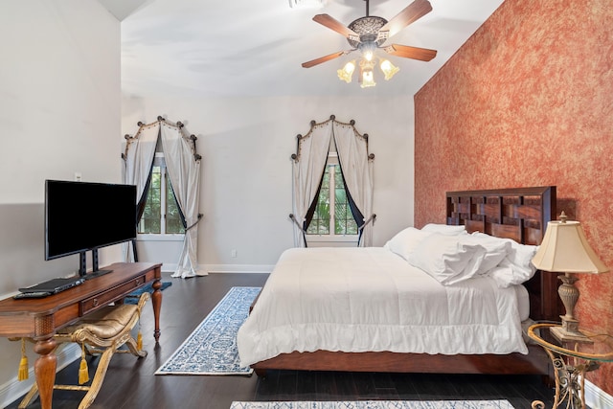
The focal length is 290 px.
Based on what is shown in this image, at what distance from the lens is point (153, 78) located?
4238 millimetres

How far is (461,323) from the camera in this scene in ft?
6.56

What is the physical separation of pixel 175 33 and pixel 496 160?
3.55 meters

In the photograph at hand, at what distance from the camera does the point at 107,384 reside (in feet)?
6.83

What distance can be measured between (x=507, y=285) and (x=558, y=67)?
61.5 inches

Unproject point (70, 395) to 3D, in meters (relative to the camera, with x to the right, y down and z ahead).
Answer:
(-1.60, 1.29, 1.97)

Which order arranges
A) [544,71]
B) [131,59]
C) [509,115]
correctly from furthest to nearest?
1. [131,59]
2. [509,115]
3. [544,71]

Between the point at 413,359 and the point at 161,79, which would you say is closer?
the point at 413,359

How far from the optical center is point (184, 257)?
489 centimetres

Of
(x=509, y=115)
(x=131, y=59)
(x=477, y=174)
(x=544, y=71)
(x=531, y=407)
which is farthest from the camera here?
(x=131, y=59)

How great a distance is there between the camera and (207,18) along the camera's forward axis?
290 centimetres

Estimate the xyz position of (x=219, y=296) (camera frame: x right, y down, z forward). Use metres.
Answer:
(-1.15, 1.22, 3.88)

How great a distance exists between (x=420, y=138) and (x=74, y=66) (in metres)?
4.33

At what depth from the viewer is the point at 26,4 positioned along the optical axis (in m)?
2.00

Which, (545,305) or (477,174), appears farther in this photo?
(477,174)

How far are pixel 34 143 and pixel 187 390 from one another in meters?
2.03

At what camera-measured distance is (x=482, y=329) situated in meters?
1.98

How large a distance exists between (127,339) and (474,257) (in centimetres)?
264

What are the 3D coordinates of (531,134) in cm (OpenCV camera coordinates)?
(179, -56, 232)

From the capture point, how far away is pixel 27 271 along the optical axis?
79.5 inches

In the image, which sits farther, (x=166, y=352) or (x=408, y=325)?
(x=166, y=352)

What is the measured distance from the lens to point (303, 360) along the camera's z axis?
202cm

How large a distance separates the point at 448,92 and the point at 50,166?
4159mm
